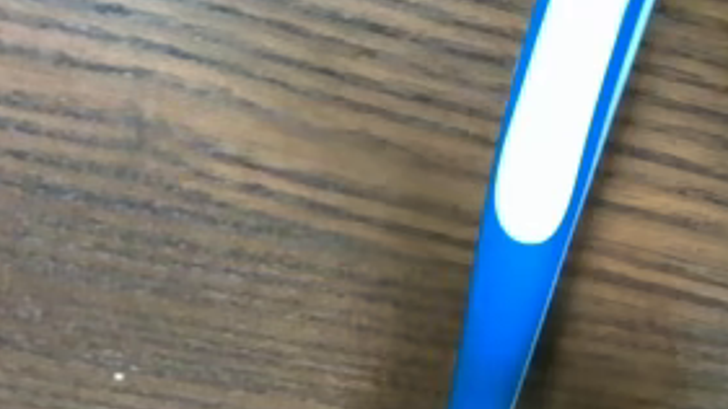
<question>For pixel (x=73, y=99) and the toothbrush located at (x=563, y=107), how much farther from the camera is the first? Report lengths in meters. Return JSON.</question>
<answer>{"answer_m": 0.022}</answer>
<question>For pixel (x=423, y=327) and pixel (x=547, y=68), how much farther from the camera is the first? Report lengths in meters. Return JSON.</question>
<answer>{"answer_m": 0.025}</answer>
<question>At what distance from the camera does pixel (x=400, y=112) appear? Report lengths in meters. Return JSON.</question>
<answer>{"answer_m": 0.090}</answer>
